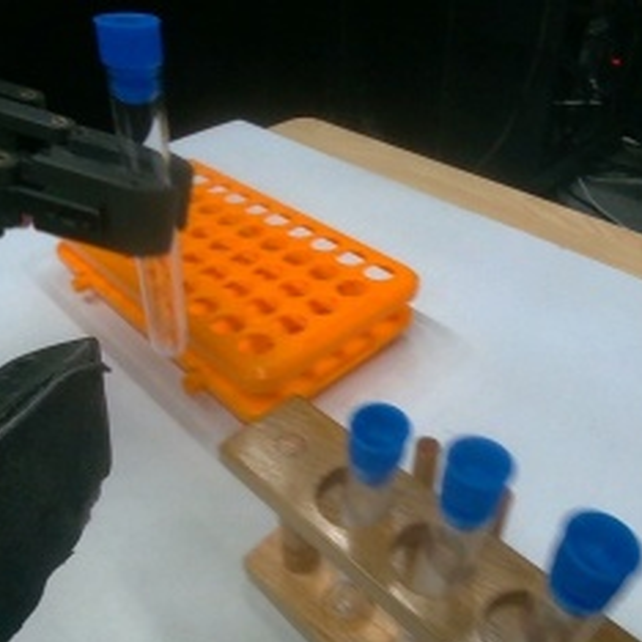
After a left-right flip of the image, is the blue cap near column 596, row 552 to the right or left of the test tube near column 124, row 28? -> Left
Which side edge of the image, right or left, would the test tube reach first if pushed sideways along the shortest route out? -> Left
